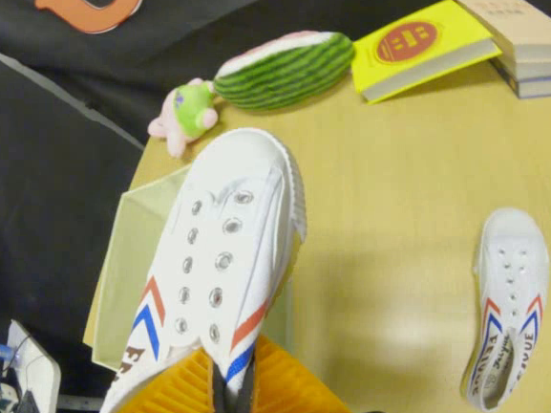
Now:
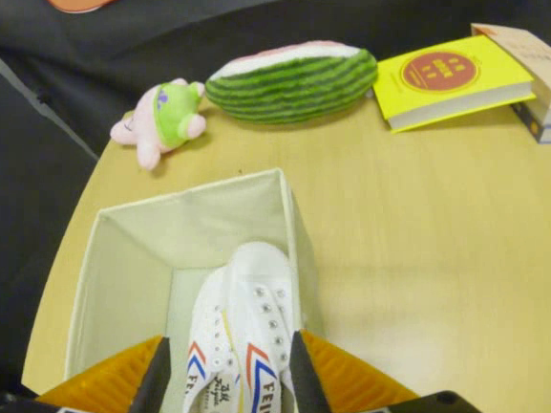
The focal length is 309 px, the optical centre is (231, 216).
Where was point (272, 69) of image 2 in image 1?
[254, 66]
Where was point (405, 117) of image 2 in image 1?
[375, 89]
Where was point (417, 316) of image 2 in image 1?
[374, 263]
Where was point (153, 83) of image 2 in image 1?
[175, 85]
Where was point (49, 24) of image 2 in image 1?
[78, 44]
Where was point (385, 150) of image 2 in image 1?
[364, 121]
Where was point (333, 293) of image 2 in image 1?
[306, 244]
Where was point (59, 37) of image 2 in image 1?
[89, 54]
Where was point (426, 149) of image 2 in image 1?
[400, 117]
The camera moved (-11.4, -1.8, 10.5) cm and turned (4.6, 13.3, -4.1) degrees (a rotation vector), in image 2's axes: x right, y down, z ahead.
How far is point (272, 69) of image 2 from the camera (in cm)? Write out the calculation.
Match in image 1: (254, 66)
Lens distortion: too large to triangulate
Depth ≈ 40.2 cm
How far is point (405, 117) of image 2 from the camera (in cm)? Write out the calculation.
Match in image 1: (375, 89)
Lens distortion: too large to triangulate
Depth ≈ 39.5 cm
